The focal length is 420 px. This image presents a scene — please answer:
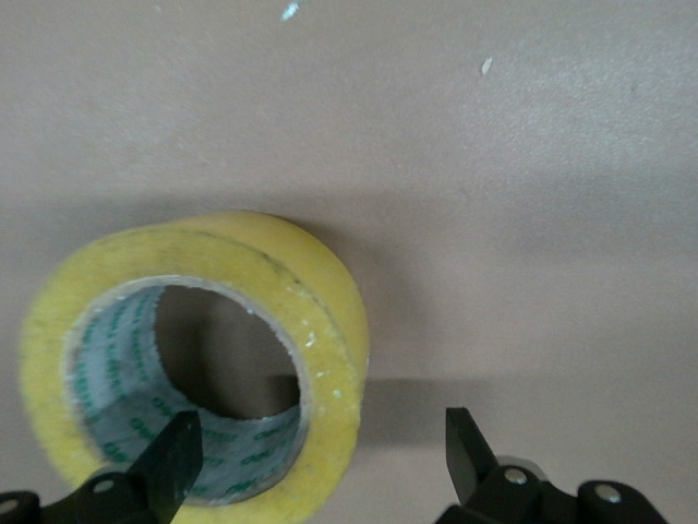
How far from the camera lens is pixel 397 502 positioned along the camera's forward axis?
0.176m

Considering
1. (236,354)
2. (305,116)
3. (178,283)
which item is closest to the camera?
(178,283)

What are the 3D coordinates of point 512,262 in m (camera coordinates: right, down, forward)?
(0.057, 0.000, 0.149)

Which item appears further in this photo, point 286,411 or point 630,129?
point 286,411

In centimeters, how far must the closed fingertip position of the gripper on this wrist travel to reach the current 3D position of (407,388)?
3.4

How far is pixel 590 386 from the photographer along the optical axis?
157 millimetres

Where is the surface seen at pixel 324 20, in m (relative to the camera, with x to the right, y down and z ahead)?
(-0.009, -0.080, 0.137)

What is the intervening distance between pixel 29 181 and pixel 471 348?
7.05 inches

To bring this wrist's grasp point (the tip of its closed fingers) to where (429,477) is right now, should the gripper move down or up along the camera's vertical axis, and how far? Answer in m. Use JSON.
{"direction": "down", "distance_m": 0.028}

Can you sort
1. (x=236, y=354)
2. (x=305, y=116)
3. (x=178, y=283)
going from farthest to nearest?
(x=236, y=354), (x=305, y=116), (x=178, y=283)

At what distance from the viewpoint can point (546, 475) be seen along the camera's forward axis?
16.9 centimetres

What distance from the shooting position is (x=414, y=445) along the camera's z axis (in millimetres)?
169

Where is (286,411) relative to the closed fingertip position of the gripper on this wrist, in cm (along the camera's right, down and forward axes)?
(-1.6, 0.1, 1.1)

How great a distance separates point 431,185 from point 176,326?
4.54 inches

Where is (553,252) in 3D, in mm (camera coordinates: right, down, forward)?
(70, -4, 147)

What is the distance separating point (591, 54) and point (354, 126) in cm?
7.8

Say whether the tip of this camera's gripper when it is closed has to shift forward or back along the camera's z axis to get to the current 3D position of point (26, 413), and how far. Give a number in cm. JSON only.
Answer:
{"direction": "forward", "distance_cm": 1.9}

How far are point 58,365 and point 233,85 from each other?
10.5cm

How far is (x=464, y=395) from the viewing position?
163 millimetres

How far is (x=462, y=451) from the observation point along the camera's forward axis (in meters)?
0.124

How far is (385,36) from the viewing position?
13.6 centimetres

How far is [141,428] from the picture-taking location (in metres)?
0.150

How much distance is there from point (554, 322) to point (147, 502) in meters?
0.141

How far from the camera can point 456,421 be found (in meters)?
0.137

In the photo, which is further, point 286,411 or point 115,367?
point 286,411

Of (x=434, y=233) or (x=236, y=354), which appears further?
(x=236, y=354)
